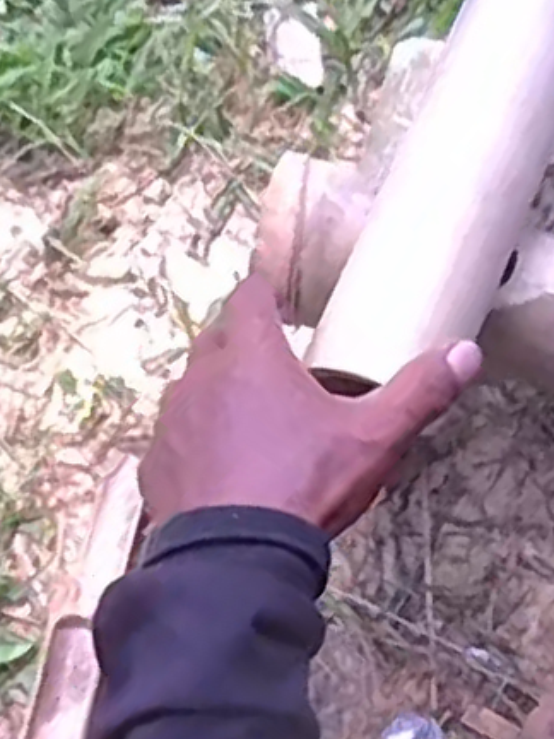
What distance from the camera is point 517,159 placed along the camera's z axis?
488mm

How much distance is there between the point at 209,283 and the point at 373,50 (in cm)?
19.6

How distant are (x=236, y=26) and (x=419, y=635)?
432mm

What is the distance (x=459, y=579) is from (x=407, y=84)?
30.1 centimetres

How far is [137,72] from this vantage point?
2.454 ft

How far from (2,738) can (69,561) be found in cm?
11.5

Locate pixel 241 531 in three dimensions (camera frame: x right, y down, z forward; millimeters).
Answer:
(-12, 57, 361)

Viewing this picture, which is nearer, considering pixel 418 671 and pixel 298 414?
pixel 298 414

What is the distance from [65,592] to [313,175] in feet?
0.983

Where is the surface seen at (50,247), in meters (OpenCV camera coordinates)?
(-0.147, -0.078, 0.713)

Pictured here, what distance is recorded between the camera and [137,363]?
0.683m

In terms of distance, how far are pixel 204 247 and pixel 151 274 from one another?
4.0 cm

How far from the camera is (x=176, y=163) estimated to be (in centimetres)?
73.3

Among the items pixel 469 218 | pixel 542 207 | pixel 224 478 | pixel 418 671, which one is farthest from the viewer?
pixel 542 207

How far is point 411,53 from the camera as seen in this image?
648 millimetres

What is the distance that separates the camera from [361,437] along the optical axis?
15.48 inches

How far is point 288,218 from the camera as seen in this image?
1.732 feet

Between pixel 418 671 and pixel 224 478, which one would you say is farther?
pixel 418 671

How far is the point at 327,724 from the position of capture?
612mm

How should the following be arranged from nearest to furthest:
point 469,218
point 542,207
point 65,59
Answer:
1. point 469,218
2. point 542,207
3. point 65,59

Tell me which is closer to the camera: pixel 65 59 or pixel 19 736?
pixel 19 736

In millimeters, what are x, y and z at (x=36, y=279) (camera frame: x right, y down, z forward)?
(-155, -56, 710)

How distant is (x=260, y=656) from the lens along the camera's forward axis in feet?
1.075
